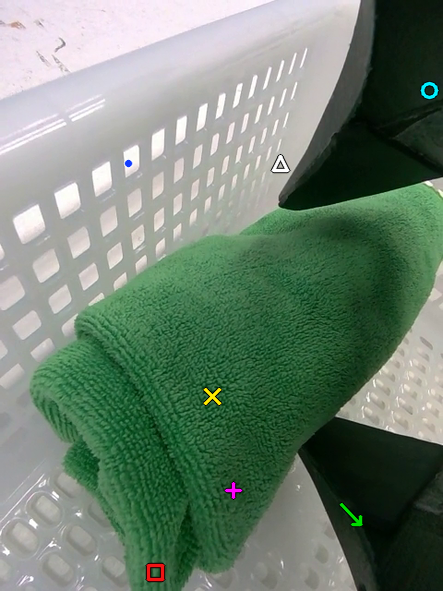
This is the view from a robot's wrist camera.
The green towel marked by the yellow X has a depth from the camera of 77 millimeters.
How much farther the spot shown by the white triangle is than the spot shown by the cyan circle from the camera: 132 millimeters.
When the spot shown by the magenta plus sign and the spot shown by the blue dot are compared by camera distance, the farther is the spot shown by the blue dot.
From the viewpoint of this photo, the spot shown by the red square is 64 millimeters away.
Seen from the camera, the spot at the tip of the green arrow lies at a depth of 73 millimeters.
